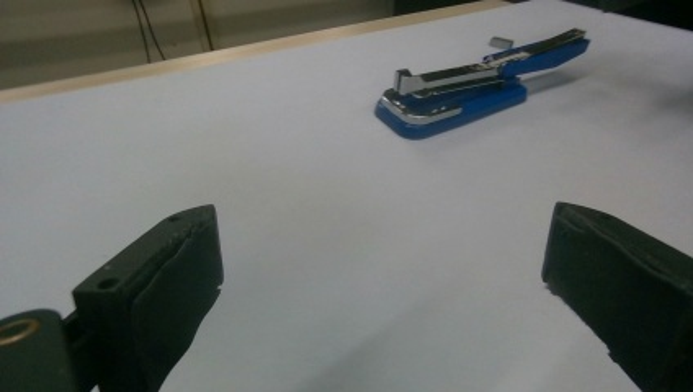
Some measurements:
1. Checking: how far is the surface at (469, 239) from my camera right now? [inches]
~7.8 in
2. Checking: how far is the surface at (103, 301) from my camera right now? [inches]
~2.3 in
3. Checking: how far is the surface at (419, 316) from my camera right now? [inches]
~6.4 in
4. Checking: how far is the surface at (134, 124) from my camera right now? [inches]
~11.2 in
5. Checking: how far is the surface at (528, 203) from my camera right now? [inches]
~8.6 in
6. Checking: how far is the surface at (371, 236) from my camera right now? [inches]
~7.8 in
